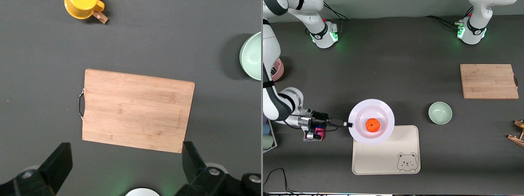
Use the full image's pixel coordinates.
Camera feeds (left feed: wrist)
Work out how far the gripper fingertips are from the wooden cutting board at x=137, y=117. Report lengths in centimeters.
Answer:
43.1 centimeters
